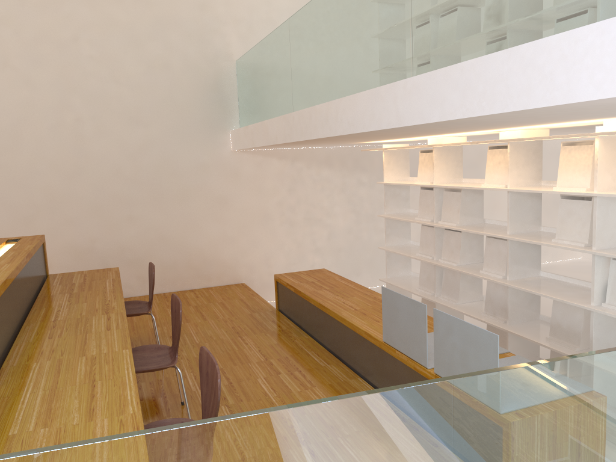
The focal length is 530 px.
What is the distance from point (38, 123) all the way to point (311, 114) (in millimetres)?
3196

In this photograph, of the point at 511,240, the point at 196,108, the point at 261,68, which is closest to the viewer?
the point at 511,240

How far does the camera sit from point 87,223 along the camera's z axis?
18.4ft

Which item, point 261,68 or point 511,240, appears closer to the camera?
point 511,240

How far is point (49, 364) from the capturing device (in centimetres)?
225

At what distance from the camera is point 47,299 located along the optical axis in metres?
3.38

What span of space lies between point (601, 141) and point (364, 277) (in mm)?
4149

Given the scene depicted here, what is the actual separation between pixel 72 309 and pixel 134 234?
2.77 m

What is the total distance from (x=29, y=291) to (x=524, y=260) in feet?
10.9

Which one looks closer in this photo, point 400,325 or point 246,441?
point 246,441

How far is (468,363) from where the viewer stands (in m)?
2.37

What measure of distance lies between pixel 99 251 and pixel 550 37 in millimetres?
5054

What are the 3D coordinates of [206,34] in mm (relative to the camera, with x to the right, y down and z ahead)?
(-1116, -2151, 5841)

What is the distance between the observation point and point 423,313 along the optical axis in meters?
2.68

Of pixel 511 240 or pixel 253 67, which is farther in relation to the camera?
pixel 253 67

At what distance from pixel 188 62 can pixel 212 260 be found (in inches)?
86.9

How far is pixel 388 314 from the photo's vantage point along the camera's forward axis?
3026mm

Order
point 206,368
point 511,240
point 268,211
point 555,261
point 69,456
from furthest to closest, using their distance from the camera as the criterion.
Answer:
point 555,261 → point 268,211 → point 511,240 → point 206,368 → point 69,456

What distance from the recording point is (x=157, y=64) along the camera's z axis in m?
5.70

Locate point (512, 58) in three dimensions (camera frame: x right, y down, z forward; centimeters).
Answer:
(72, -61, 188)

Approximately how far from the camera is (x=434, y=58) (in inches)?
98.3

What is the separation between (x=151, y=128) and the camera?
5748 mm

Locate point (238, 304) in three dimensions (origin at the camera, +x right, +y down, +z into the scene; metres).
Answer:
(-0.70, 0.74, 5.37)
